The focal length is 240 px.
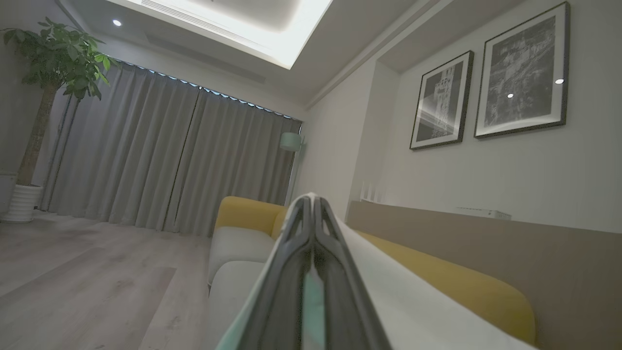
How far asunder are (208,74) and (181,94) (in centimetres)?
48.4

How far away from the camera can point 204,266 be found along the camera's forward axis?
215.6cm

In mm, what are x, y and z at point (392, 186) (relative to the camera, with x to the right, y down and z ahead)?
(659, 9, 1901)

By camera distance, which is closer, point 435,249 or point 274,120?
point 435,249

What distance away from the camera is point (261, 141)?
3.631 metres

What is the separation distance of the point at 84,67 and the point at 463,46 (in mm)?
3368

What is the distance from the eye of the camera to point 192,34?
8.724ft

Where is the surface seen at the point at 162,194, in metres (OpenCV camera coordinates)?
(-1.979, 0.120, 3.131)

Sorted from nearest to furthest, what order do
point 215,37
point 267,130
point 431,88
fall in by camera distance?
point 431,88 < point 215,37 < point 267,130

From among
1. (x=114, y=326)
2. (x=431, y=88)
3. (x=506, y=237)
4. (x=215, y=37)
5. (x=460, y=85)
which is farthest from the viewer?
(x=215, y=37)

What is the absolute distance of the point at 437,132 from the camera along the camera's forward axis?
1583 millimetres

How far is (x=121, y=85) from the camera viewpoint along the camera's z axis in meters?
2.975

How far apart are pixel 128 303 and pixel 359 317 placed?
5.756ft

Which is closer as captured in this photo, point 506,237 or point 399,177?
point 506,237

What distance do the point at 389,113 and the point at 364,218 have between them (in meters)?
1.016

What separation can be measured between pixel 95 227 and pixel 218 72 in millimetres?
2484

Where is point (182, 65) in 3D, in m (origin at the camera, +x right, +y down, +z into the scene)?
(-1.772, -1.659, 3.217)

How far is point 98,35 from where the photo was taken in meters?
2.865

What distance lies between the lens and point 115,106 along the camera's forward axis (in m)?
2.946

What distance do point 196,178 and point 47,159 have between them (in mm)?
1628

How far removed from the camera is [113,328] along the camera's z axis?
107.2 centimetres

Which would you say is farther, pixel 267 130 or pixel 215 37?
pixel 267 130

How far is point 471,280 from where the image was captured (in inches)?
28.18
